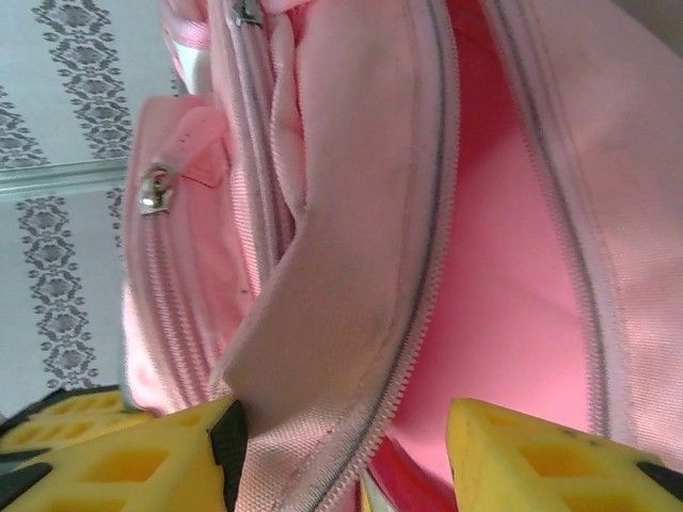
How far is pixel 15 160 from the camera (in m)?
0.654

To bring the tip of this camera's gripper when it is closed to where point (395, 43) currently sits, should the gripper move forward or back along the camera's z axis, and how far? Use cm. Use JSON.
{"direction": "forward", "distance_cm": 2.2}

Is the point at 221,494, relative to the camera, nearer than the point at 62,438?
Yes

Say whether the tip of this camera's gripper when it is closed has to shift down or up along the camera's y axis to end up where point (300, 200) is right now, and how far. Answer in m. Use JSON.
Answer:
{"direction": "up", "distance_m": 0.051}

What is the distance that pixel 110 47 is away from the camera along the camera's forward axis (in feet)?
1.643

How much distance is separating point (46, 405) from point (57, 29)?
453 millimetres

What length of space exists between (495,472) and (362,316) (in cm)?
4.7

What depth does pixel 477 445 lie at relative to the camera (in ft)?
0.243

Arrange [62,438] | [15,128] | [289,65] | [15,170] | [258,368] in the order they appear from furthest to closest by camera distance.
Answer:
1. [15,170]
2. [15,128]
3. [62,438]
4. [289,65]
5. [258,368]

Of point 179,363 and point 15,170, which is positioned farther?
point 15,170

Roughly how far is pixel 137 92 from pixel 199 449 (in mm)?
645

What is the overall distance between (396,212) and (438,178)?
1.4cm

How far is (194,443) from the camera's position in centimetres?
7.0

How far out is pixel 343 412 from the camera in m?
0.099

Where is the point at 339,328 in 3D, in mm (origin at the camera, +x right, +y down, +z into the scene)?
(0, 16, 102)

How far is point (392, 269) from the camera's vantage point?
4.22 inches

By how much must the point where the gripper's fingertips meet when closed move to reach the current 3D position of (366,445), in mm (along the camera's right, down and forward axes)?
(5, 7, 3)

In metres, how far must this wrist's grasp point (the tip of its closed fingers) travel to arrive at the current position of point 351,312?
0.025

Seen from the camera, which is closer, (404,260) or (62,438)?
(404,260)

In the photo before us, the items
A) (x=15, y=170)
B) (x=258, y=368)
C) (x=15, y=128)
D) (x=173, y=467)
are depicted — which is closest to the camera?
(x=173, y=467)

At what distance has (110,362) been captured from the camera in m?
0.683

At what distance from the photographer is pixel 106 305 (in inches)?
27.68

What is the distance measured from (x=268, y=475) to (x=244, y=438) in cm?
1.0

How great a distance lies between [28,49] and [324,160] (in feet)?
1.803

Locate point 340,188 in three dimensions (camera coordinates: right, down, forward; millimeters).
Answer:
(0, -18, 106)

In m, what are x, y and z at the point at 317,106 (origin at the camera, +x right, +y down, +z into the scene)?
(-0.006, -0.041, 0.110)

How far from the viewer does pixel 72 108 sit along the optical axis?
58.1 centimetres
